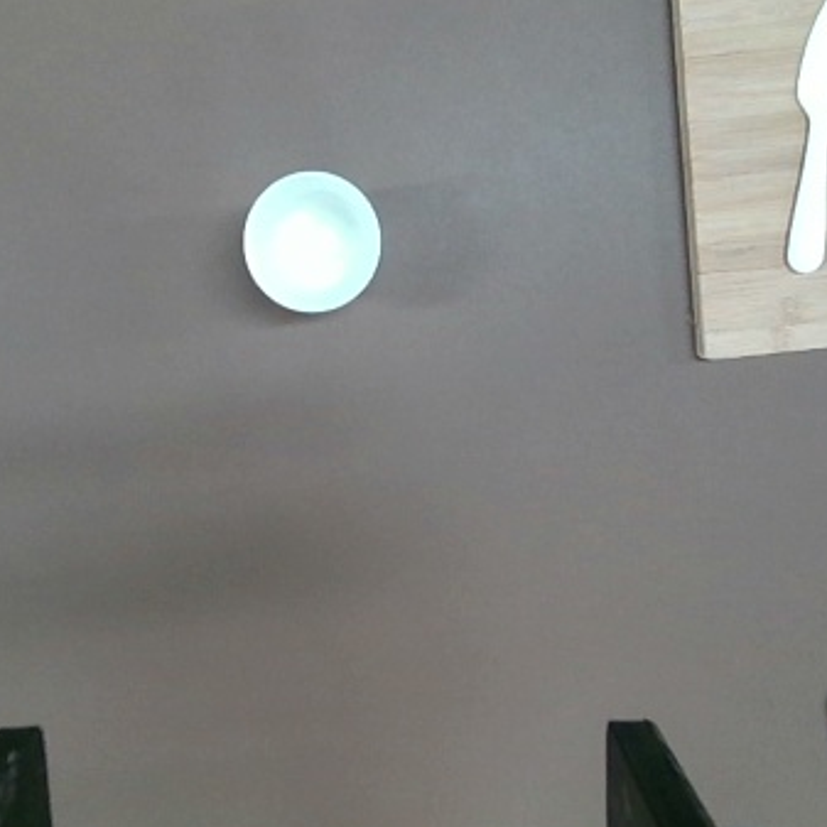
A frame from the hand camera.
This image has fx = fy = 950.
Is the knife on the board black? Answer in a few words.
No, it's white.
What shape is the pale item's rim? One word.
Round
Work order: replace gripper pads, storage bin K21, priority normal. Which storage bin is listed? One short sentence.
The storage bin listed is K21.
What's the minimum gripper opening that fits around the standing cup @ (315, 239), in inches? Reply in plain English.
The standing cup @ (315, 239) measures 3.1 inches across.
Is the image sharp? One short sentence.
No, the image looks slightly soft and grainy.
